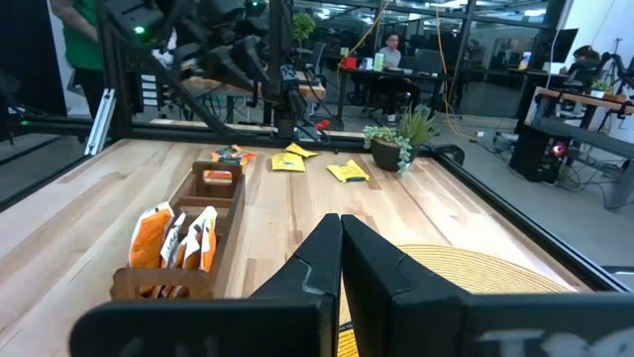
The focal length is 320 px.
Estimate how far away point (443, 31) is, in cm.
439.9
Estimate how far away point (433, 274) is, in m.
0.066
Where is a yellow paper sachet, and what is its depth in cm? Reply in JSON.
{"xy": [287, 162], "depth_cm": 65.5}
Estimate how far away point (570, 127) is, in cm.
311.9
